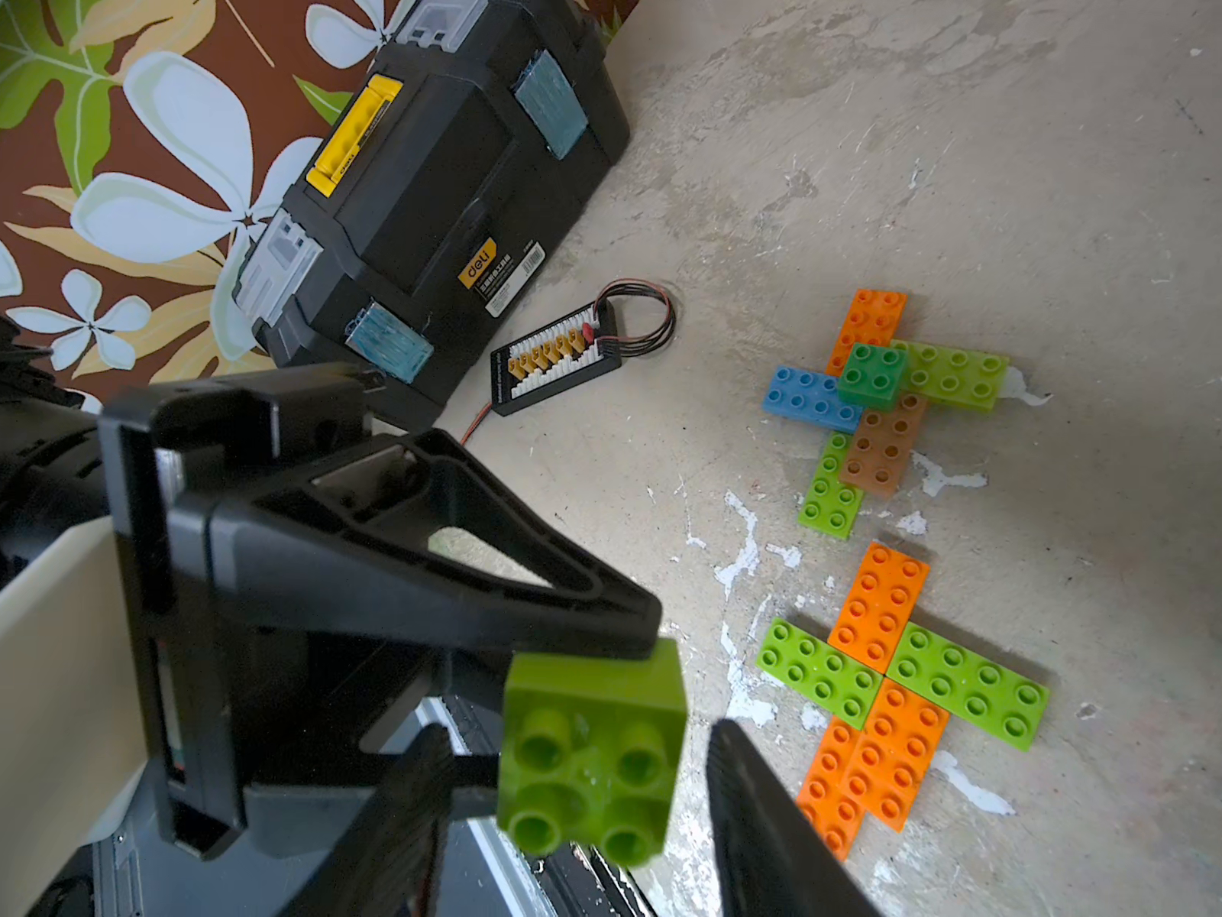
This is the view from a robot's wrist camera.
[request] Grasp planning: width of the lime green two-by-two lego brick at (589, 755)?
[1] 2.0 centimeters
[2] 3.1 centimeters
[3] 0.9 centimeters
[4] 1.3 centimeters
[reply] 2
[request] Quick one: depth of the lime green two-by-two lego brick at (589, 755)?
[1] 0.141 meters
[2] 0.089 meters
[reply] 2
